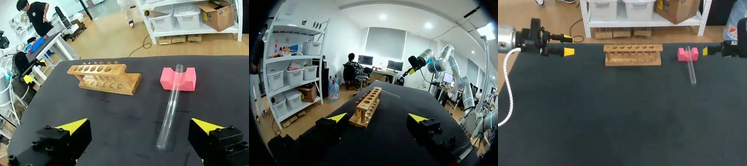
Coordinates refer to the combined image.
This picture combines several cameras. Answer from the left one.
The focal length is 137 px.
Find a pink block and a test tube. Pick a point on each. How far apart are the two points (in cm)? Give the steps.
Pink block: at (167, 79), depth: about 31.9 cm
Test tube: at (170, 110), depth: about 28.1 cm
Gap across the image: about 6.4 cm
Depth gap = 31.9 - 28.1 = 3.8 cm
Distance = sqrt(gap across the image^2 + depth gap^2) = sqrt(6.4^2 + 3.8^2) = 7.4 cm
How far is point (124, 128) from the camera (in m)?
0.303
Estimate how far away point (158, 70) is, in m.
0.398
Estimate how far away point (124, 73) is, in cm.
39.8
